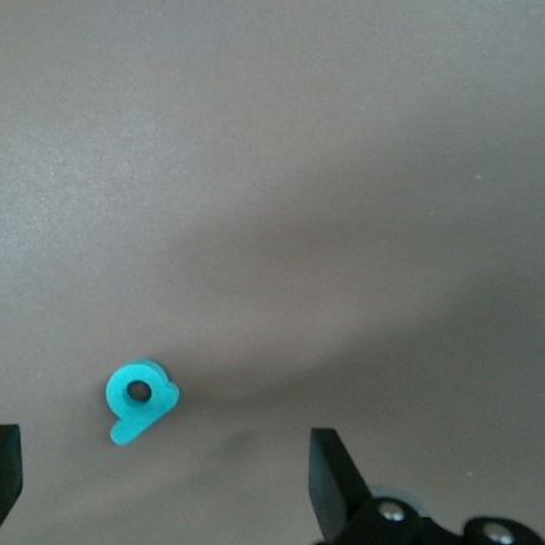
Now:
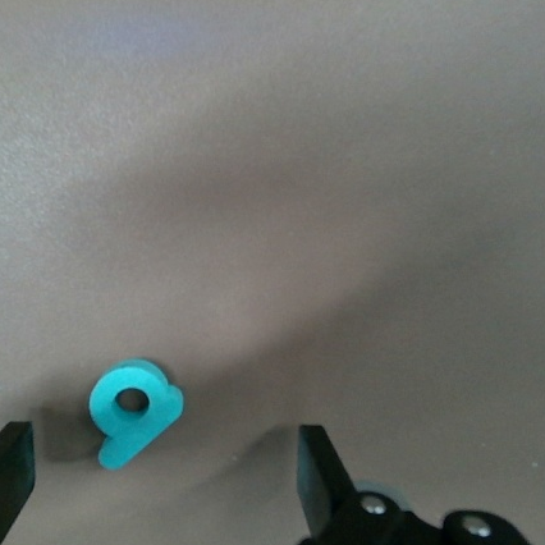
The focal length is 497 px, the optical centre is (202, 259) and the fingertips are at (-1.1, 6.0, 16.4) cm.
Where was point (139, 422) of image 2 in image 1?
[143, 408]
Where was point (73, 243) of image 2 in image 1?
[102, 267]
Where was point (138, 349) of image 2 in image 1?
[147, 351]
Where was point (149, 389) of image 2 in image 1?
[152, 383]
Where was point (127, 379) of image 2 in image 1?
[136, 373]
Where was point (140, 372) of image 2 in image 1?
[146, 369]
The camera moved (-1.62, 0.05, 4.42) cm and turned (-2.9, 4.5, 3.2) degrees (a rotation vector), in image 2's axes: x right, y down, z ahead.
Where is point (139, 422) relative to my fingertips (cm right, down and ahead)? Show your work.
In image 1: (143, 408)
Lens distortion: small
Corrected for the turn = (143, 408) rotated by (2.9, -4.5, -3.2) degrees = (112, 387)
Parallax in y = 387 - 422 = -35 px
Pixels from centre = 387 - 259 = 128 px
Depth = (focal length * move down - pixels from centre * move ahead) / parallax = (497 * 0.05 - 128 * 4.42) / (-35) = (24.85 - 565.76) / (-35) = -540.91 / (-35) = 15.5 cm
Right of the camera = (x - centre x) * depth / focal length = (139 - 202) * 15.5 / 497 = -2.0 cm
Down from the camera = (y - centre y) * depth / focal length = (422 - 259) * 15.5 / 497 = 5.1 cm
From the fingertips = (right, down, depth) - fingertips = (-2.0, 5.1, 15.5) - (-1.1, 6.0, 16.4) = (-0.9, -0.9, -0.9) cm
Between the fingers? yes
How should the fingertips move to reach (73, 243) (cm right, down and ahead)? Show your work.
In image 1: (102, 267)
Lens distortion: small
Corrected for the turn = (102, 267) rotated by (2.9, -4.5, -3.2) degrees = (61, 249)
Parallax in x = 61 - 73 = -12 px
Pixels from centre = 61 - 202 = -141 px
Depth = (focal length * move right - pixels from centre * move ahead) / parallax = (497 * (-1.62) - (-141) * 4.42) / (-12) = (-805.14 - (-623.22)) / (-12) = -181.92 / (-12) = 15.2 cm
Right of the camera = (x - centre x) * depth / focal length = (73 - 202) * 15.2 / 497 = -3.9 cm
Down from the camera = (y - centre y) * depth / focal length = (243 - 259) * 15.2 / 497 = -0.5 cm
From the fingertips = (right, down, depth) - fingertips = (-3.9, -0.5, 15.2) - (-1.1, 6.0, 16.4) = (-2.8, -6.5, -1.2) cm
Between the fingers? no
